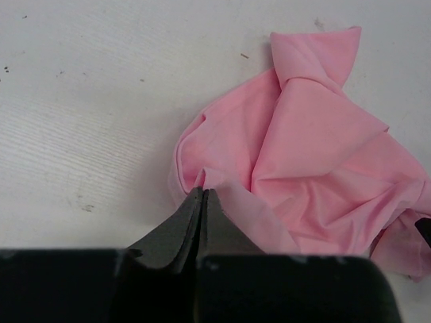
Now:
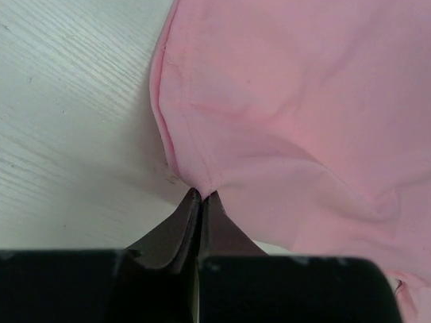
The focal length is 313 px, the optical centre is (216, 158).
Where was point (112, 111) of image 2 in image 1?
[22, 165]
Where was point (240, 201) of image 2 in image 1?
[152, 212]
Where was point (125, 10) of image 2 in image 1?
[16, 90]
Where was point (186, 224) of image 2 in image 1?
on the gripper
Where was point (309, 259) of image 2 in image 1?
on the gripper
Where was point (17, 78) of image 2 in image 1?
out of view
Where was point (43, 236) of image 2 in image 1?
out of view
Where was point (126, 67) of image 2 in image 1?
[26, 129]
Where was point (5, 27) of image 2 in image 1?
out of view
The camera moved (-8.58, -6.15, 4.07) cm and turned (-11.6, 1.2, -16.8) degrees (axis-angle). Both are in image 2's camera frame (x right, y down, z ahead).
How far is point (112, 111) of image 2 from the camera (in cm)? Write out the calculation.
Match in image 1: (22, 165)
Lens distortion: small
Corrected for the turn = (22, 165) rotated by (11.6, -1.2, 16.8) degrees = (22, 41)
Shift in x = 22 - 112 = -90 px
Pixels from centre = 22 - 216 = -194 px
Depth = (focal length × move right - pixels from centre × move ahead) / shift = (313 × (-8.58) - (-194) × 4.07) / (-90) = (-2685.54 - (-789.58)) / (-90) = -1895.96 / (-90) = 21.1 cm
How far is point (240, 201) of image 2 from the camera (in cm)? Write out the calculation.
Match in image 1: (152, 212)
Lens distortion: small
Corrected for the turn = (152, 212) rotated by (11.6, -1.2, 16.8) degrees = (142, 127)
Shift in x = 142 - 240 = -98 px
Pixels from centre = 142 - 216 = -74 px
Depth = (focal length × move right - pixels from centre × move ahead) / shift = (313 × (-8.58) - (-74) × 4.07) / (-98) = (-2685.54 - (-301.18)) / (-98) = -2384.36 / (-98) = 24.3 cm
